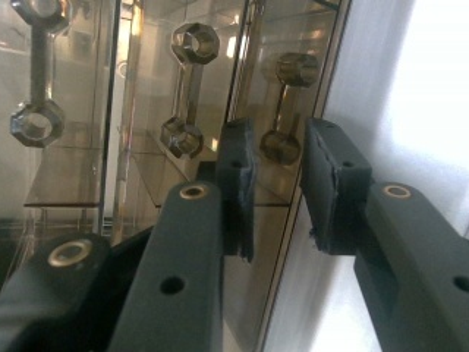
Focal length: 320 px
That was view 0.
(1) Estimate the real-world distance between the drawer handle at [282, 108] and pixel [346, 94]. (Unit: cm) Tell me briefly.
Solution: Roughly 2.4cm in a straight line.
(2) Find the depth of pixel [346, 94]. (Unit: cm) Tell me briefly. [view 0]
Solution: I'd estimate 10.3cm.
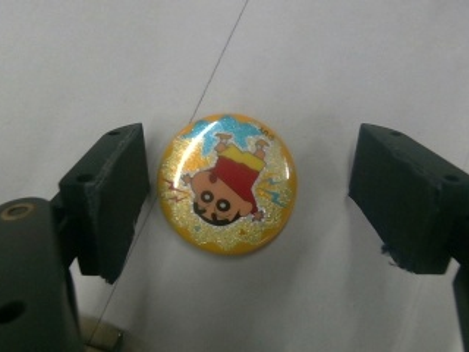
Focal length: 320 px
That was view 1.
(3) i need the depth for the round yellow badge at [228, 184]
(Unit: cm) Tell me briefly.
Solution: I'd estimate 9.8cm.
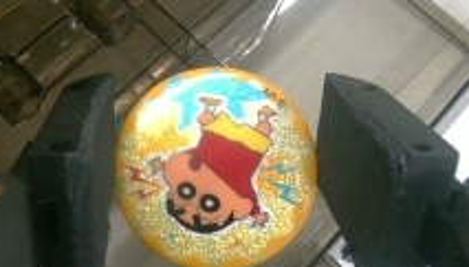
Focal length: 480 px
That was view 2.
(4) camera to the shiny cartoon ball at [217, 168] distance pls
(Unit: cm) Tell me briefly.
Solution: Somewhere near 9.1cm.
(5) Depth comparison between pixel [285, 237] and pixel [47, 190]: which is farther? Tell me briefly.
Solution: That's pixel [285, 237].
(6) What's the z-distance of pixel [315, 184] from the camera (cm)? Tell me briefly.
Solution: Depth: 9.9cm.
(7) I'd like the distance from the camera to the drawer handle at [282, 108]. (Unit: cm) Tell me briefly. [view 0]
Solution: Depth: 9.8cm.
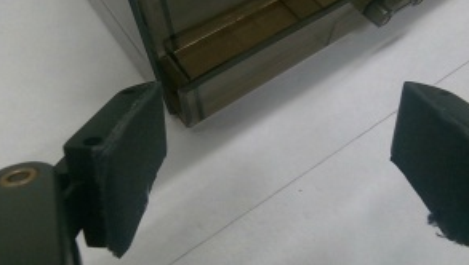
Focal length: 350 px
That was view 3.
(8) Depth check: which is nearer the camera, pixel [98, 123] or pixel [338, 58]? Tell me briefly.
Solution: pixel [98, 123]
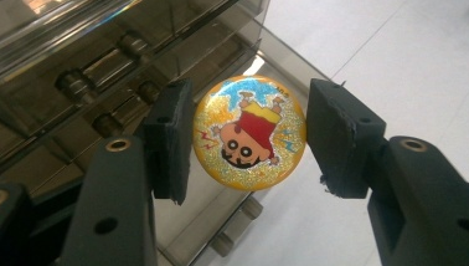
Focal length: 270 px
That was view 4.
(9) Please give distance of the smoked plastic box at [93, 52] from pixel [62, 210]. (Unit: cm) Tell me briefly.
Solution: About 5.5cm apart.
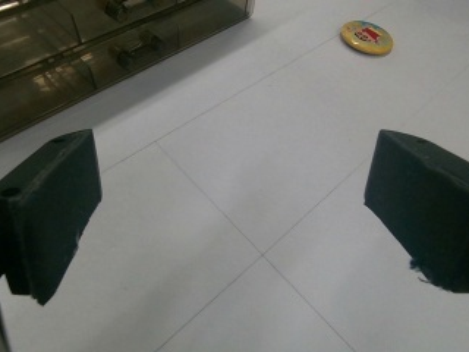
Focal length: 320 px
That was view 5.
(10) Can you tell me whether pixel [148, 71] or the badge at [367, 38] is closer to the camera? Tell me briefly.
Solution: Pixel [148, 71].
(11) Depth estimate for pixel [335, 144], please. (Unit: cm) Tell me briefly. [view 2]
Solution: I'd estimate 9.6cm.
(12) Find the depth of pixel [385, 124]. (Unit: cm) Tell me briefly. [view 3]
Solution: 15.3cm, roughly.
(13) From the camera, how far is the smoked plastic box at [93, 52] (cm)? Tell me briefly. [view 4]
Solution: Maybe 9.2cm.
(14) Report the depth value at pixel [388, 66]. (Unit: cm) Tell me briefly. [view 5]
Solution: I'd estimate 25.7cm.
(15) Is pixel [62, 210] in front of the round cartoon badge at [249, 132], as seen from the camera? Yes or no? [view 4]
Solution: yes
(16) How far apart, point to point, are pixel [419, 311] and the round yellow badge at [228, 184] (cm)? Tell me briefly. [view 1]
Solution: Roughly 7.7cm.
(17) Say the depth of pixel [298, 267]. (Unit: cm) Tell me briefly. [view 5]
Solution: Somewhere near 15.9cm.
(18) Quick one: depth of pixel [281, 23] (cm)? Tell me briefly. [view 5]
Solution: Looks like 27.5cm.
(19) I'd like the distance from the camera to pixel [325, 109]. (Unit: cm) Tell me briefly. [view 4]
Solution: Somewhere near 8.8cm.
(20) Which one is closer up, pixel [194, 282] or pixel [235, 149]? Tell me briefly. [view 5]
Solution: That would be pixel [194, 282].
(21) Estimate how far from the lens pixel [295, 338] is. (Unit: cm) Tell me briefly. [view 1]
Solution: Looks like 10.2cm.
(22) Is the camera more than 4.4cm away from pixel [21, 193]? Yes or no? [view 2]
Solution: yes
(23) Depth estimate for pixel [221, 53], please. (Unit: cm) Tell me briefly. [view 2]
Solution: 15.6cm from the camera.
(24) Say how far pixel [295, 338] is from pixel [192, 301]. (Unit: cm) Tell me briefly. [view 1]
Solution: Somewhere around 3.5cm.
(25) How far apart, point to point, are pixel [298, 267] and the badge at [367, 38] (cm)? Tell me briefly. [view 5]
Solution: I'd say 20.3cm.
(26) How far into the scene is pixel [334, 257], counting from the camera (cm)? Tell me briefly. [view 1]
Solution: Around 10.5cm.
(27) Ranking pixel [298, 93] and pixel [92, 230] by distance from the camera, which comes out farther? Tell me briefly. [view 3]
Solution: Farther: pixel [298, 93]
